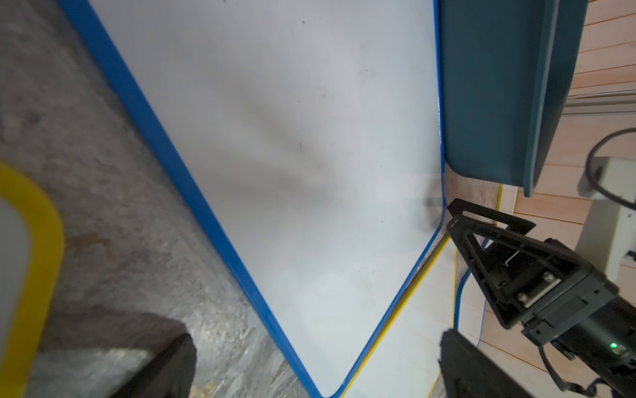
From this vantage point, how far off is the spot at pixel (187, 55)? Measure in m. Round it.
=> 0.08 m
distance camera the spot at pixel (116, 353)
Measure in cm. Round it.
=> 8 cm
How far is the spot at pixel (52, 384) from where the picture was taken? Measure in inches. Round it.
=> 3 in
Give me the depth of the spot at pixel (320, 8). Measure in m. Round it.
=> 0.11 m
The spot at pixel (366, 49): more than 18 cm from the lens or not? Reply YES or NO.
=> NO
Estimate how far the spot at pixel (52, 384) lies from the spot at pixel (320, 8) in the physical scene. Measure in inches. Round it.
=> 6 in
